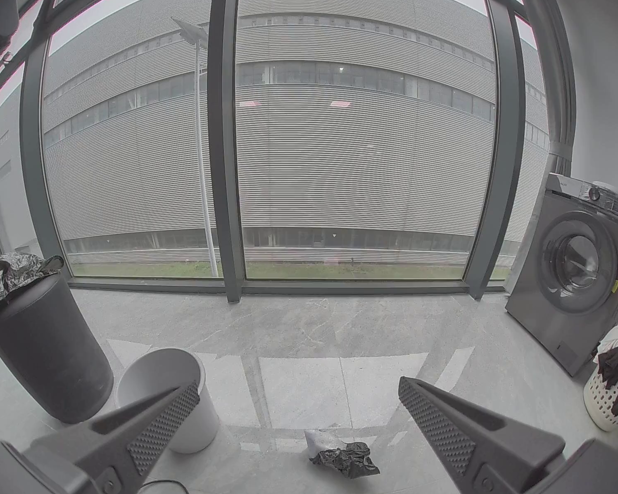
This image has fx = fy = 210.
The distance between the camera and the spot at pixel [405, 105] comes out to 51.0 cm.
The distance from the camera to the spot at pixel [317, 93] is 49.5 cm.
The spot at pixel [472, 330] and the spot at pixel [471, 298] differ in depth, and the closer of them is the spot at pixel [472, 330].
